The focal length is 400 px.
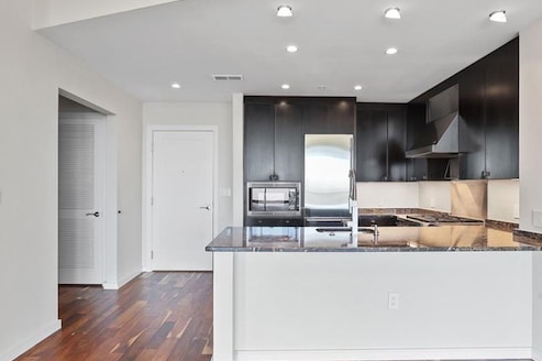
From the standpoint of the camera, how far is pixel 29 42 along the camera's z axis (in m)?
3.03

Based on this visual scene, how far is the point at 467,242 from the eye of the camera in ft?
8.65

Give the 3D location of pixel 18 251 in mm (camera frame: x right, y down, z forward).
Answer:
(-1788, 504, 2883)

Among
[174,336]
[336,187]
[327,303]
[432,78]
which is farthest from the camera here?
[336,187]

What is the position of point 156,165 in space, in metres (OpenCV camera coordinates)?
(-1.59, -0.20, 5.65)

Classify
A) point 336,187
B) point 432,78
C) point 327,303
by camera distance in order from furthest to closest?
1. point 336,187
2. point 432,78
3. point 327,303

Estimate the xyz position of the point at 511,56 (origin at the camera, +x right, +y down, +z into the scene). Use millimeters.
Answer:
(1861, -954, 3074)

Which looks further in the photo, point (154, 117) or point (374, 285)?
point (154, 117)

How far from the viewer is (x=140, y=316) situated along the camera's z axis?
3.70 metres

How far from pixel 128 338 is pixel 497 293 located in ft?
9.13

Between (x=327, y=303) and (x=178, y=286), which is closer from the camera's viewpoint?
(x=327, y=303)

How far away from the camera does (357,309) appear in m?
2.71

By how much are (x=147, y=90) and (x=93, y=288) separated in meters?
2.44

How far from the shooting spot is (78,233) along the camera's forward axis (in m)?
4.87

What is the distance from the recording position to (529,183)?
2811 millimetres

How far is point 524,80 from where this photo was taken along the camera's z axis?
288 centimetres

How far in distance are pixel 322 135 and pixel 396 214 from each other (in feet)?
5.53

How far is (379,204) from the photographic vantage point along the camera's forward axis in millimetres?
5839

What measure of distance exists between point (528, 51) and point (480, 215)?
201 cm

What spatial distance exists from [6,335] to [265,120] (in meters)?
3.46

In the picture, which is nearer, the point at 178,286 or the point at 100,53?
the point at 100,53

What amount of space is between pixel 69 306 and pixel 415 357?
10.8 ft

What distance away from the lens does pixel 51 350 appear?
2.95 m
